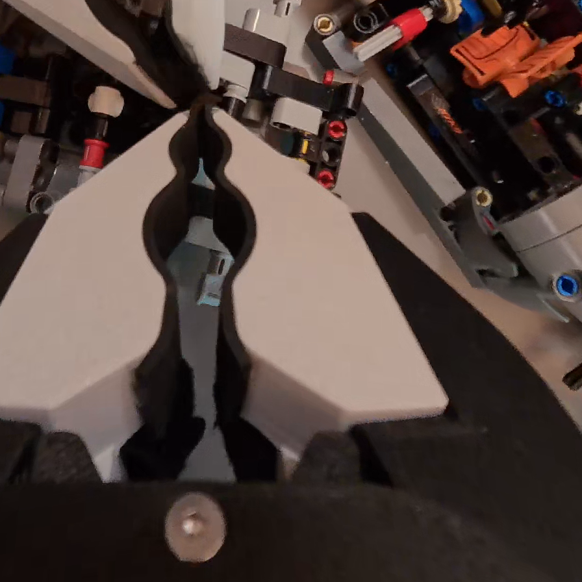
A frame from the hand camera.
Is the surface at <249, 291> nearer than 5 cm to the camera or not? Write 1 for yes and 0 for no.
0

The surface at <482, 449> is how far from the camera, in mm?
That's 70 mm.

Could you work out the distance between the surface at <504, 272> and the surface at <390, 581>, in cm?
approx 12.1 cm

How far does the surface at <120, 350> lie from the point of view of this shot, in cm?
Close to 7.1 cm.

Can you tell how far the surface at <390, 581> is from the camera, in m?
The surface at <390, 581> sits about 0.056 m away.

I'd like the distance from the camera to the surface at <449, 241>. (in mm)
178 mm, roughly.

